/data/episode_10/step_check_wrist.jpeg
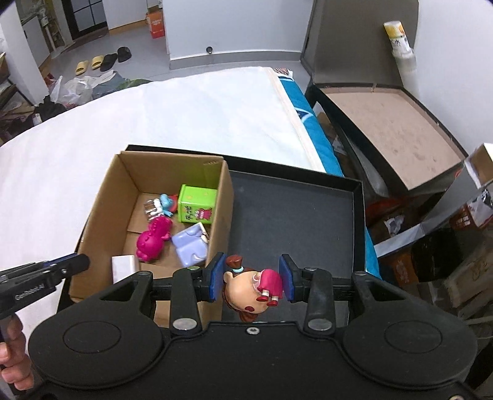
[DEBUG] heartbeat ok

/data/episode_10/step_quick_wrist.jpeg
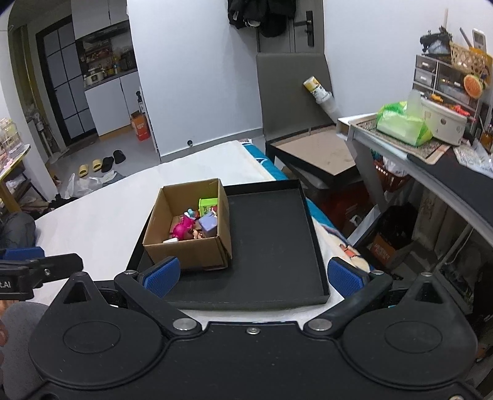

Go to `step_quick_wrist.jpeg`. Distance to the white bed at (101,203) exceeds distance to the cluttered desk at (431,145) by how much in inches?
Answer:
13.5 inches
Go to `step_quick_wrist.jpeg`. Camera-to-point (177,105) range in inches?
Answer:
62.0 inches
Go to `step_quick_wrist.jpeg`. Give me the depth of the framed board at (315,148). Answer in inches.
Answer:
34.3 inches
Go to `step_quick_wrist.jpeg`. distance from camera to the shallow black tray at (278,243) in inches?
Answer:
20.1 inches
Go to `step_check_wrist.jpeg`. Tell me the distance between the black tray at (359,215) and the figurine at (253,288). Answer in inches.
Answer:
10.8 inches
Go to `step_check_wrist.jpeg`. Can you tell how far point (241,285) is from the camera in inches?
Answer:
4.6 inches
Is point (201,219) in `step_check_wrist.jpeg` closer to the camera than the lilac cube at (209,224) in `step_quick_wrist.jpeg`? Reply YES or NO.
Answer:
YES
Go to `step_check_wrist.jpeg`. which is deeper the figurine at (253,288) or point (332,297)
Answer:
the figurine at (253,288)
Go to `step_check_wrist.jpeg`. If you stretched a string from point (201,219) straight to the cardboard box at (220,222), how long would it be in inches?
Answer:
2.0 inches
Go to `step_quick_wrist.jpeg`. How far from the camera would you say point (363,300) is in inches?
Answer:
2.6 inches
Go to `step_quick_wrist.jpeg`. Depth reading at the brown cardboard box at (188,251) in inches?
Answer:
16.3 inches
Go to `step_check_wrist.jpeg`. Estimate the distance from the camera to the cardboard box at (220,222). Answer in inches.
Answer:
10.0 inches
